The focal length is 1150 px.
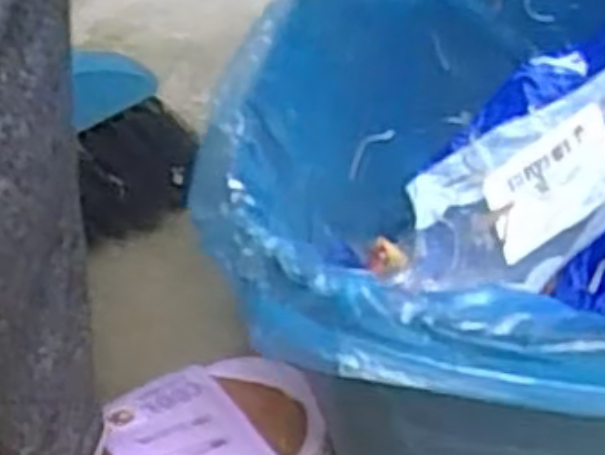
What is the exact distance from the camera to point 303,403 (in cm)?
71.0

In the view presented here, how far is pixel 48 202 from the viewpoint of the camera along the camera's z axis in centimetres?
41.8

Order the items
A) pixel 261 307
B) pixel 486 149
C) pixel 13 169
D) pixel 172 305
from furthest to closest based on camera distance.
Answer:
pixel 172 305
pixel 486 149
pixel 261 307
pixel 13 169

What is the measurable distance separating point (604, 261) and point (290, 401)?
30.1 centimetres

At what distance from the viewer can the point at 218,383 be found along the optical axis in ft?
2.275

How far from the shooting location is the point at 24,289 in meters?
0.440

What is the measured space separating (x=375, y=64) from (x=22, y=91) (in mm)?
241

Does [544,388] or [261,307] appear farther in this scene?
[261,307]

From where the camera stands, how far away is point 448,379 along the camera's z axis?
16.04 inches

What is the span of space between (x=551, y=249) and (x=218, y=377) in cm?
27.0

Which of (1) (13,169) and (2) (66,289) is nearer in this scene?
(1) (13,169)

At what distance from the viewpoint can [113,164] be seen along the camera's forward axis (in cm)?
79.3

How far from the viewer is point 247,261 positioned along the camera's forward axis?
1.438 feet

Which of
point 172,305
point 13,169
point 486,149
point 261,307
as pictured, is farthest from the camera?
point 172,305

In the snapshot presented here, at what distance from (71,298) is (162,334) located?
0.266m

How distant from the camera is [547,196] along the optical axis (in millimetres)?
531

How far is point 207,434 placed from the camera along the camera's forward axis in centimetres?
65.8

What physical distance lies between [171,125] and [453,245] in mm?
316

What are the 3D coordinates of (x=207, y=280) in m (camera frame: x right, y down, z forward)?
(-0.065, 0.036, 0.788)

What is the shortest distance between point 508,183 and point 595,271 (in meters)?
0.102

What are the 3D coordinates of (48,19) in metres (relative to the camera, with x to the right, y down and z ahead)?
(-0.084, -0.069, 0.383)

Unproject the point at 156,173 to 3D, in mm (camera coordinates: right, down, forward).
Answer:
(-103, -39, 820)
